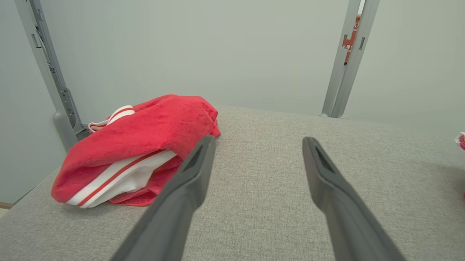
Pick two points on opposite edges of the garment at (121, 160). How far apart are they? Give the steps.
Physical size ≈ 16.3 cm
Edge pixels: (77, 205), (187, 96)
Size in pixels = √((187 - 77)² + (205 - 96)²) = 155 px
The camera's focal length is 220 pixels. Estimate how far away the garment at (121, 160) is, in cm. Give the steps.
Depth = focal length × physical size / size in pixels = 220 × 16.3 / 155 = 23.1 cm
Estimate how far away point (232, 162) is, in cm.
29.7
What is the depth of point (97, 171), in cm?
21.5
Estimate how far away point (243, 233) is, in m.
0.213
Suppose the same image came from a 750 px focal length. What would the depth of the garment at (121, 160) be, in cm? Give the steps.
Depth = focal length × physical size / size in pixels = 750 × 16.3 / 155 = 78.9 cm
